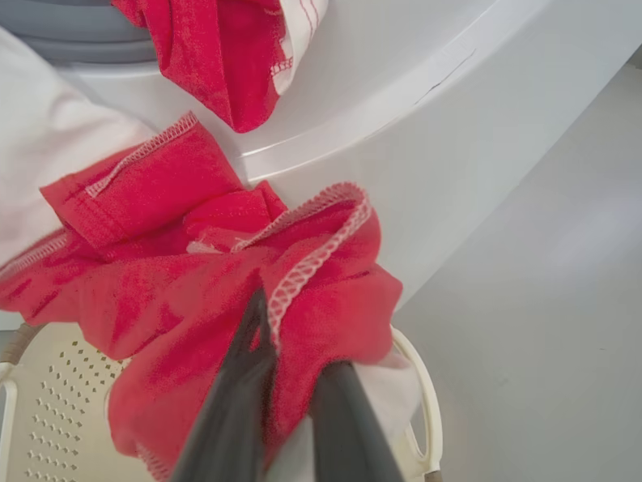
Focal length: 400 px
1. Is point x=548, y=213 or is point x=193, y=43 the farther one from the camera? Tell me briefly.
It would be point x=548, y=213.
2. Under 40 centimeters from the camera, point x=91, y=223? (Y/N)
Y
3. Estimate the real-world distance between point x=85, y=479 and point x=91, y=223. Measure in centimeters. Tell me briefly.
Just about 26.9 centimeters.
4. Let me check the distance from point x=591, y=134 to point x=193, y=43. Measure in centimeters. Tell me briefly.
I get 95.7 centimeters.
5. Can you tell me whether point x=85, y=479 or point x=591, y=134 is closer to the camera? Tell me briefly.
Point x=85, y=479 is nearer.
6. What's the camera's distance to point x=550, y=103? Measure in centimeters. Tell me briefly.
Looks like 23.4 centimeters.
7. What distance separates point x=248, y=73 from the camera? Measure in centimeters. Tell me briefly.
It's about 15.6 centimeters away.
